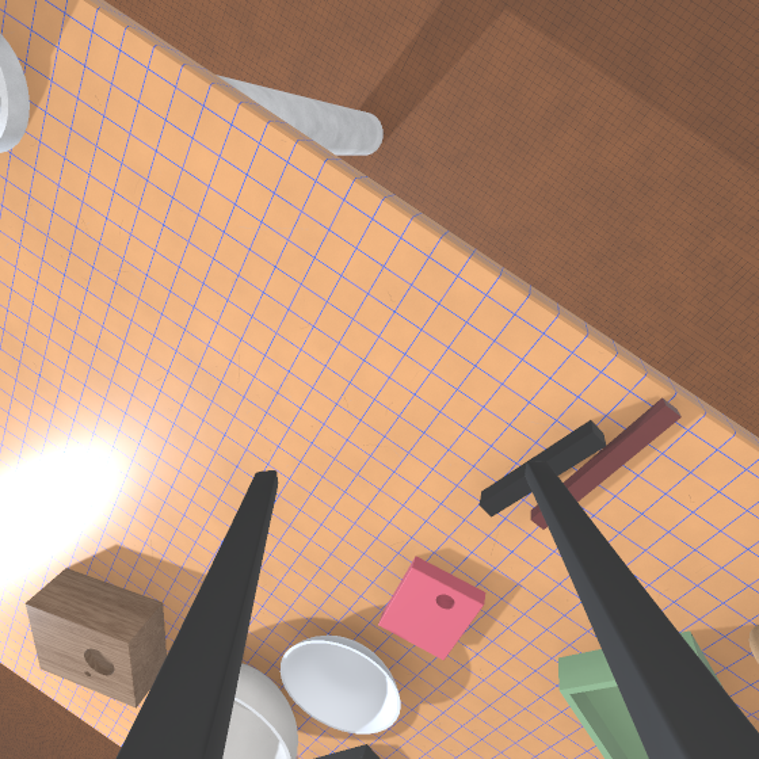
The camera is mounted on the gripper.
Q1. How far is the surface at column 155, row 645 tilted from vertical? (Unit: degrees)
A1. 0°.

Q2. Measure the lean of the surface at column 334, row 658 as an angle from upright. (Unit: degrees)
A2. 90°.

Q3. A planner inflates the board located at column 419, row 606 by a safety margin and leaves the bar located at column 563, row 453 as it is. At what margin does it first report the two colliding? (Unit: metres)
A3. 0.082 metres.

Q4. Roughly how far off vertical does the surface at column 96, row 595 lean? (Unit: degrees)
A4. 0°.

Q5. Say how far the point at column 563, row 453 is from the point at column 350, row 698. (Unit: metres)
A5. 0.351 metres.

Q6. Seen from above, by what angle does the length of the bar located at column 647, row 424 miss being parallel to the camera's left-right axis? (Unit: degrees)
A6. 56°.

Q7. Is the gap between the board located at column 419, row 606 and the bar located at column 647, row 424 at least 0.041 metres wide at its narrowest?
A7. Yes.

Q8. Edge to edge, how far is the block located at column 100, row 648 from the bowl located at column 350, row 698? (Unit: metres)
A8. 0.150 metres.

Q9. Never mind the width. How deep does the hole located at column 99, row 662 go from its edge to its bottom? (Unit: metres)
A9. 0.008 metres.

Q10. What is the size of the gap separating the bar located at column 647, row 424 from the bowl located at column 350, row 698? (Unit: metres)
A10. 0.200 metres.

